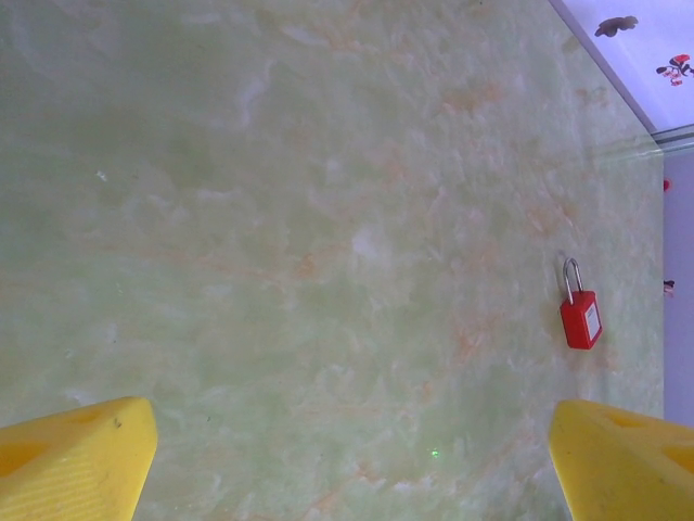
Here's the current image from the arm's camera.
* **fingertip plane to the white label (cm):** 26.7
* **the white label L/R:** right
